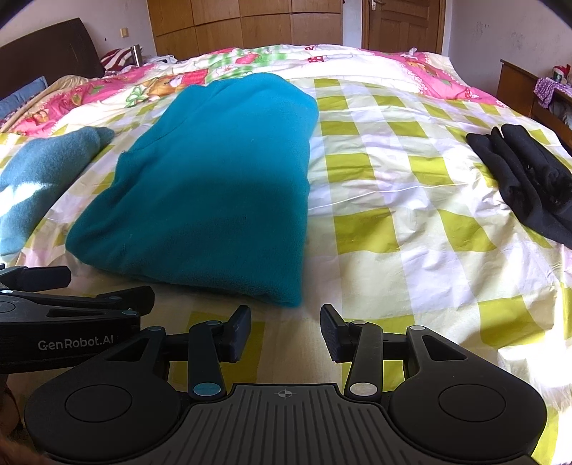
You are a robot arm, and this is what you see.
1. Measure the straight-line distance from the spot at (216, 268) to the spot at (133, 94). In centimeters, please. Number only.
79.1
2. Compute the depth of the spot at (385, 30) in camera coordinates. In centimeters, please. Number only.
196.3
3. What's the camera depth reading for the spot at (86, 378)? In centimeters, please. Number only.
4.9
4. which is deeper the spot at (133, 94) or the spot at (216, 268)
spot at (133, 94)
